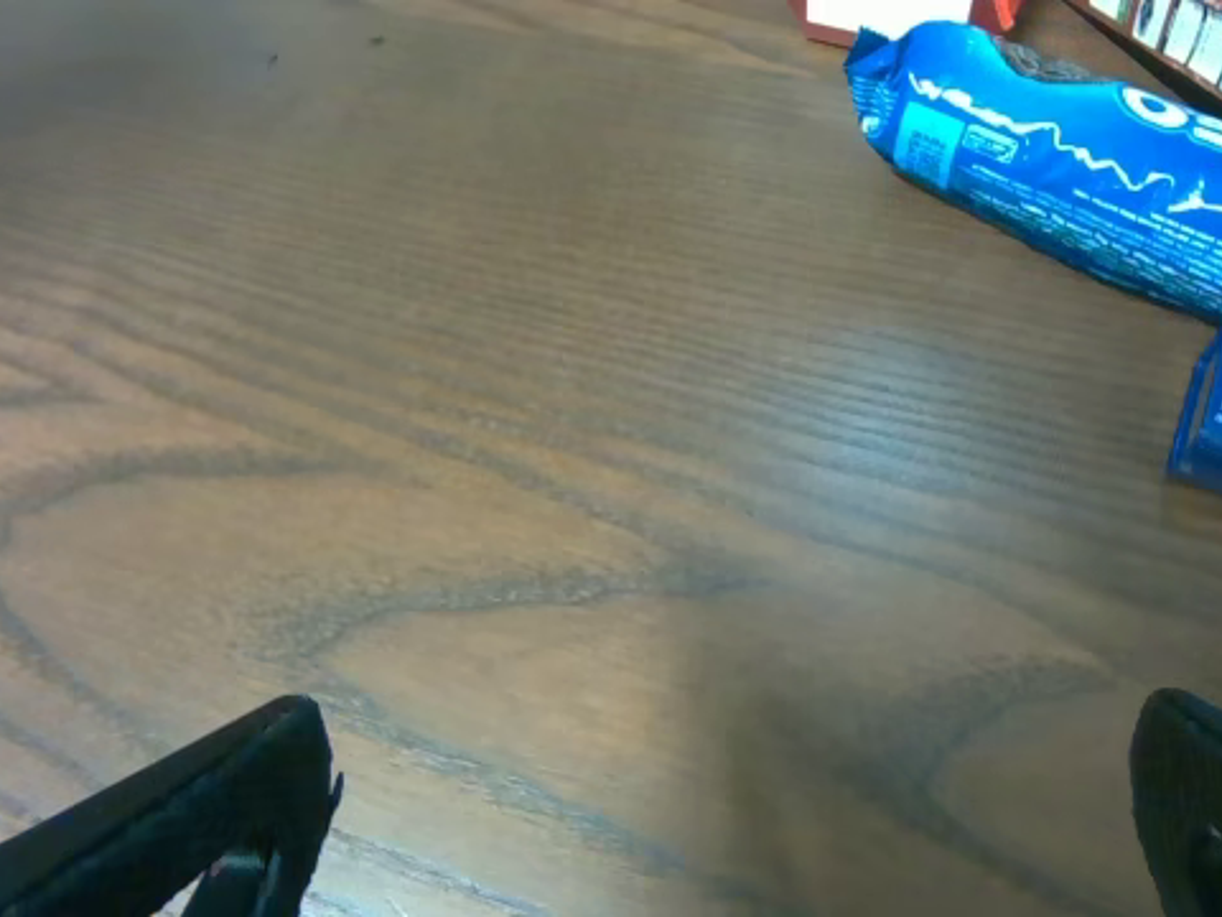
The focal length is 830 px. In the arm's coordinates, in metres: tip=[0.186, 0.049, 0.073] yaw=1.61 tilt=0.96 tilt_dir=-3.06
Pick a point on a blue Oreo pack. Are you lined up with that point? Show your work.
Blue Oreo pack: pixel (1202, 215)
Where the gripper would land, going straight down: (739, 837)
Gap right in the image ≈ 0.114 m
Gap up in the image ≈ 0.134 m
Image right, in the arm's axes = (cos(yaw), sin(yaw)) = (cos(1.61), sin(1.61)) = (-0.039, 0.999)
Image up, in the arm's axes = (-sin(yaw), cos(yaw)) = (-0.999, -0.039)
Move = gap right * image right + gap up * image up = 0.114 * (-0.039, 0.999) + 0.134 * (-0.999, -0.039) = (-0.138, 0.109) m
New position = tip + move = (0.186, 0.049) + (-0.138, 0.109) = (0.048, 0.158) m
Length of the move = sqrt((-0.138)^2 + 0.109^2) = 0.176 m
Lined up (within 0.02 m)? 0.176 >= 0.02, so no
